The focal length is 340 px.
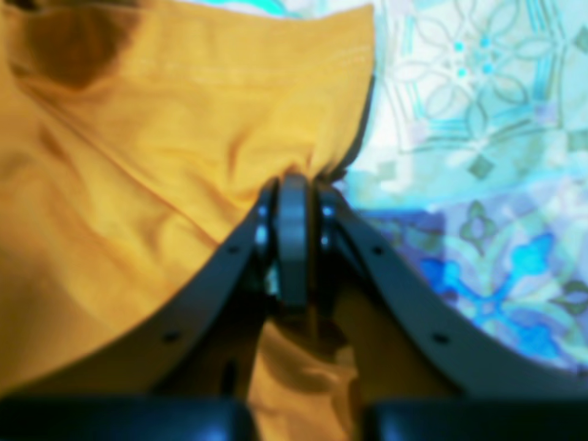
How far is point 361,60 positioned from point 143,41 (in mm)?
81

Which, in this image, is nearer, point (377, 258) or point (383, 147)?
point (377, 258)

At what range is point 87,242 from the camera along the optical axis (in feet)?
0.446

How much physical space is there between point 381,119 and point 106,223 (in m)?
0.113

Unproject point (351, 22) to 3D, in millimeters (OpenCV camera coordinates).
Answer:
(21, -71, 120)

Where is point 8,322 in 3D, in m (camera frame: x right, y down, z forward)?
(-0.124, 0.044, 0.147)

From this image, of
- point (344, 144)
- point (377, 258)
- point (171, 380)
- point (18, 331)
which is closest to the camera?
point (171, 380)

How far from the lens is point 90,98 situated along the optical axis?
131 mm

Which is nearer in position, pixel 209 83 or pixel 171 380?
pixel 171 380

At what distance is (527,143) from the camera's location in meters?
0.118

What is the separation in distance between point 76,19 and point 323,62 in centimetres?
9.4

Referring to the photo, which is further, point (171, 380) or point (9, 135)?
point (9, 135)

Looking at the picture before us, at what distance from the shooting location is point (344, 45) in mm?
119

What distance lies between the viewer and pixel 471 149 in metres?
0.121

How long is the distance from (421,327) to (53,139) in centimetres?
14.7

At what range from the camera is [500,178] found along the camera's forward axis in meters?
0.121

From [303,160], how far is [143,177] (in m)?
0.062

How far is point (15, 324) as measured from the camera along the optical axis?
5.76 inches

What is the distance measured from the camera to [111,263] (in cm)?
13.5

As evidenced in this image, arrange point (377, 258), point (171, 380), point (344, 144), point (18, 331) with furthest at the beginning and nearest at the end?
point (18, 331) > point (344, 144) > point (377, 258) > point (171, 380)

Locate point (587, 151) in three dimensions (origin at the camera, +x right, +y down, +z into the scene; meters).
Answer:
(0.104, -0.025, 0.116)

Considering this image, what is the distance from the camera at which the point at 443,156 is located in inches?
4.81

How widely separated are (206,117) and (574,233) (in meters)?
0.142
